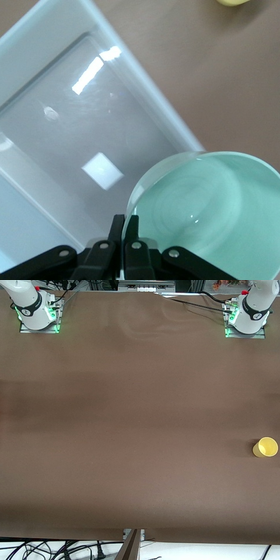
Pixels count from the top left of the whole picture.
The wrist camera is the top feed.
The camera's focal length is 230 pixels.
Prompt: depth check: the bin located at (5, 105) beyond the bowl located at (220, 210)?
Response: Yes

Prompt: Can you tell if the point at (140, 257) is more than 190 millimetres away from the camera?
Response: No

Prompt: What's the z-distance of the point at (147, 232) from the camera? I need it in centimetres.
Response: It's about 19 centimetres away.

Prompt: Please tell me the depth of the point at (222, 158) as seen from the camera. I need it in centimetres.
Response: It's about 17 centimetres away.

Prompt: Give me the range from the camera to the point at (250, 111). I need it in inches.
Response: The camera is 12 inches from the point at (250, 111).

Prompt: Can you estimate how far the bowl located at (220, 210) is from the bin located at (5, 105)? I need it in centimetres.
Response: Somewhere around 28 centimetres.

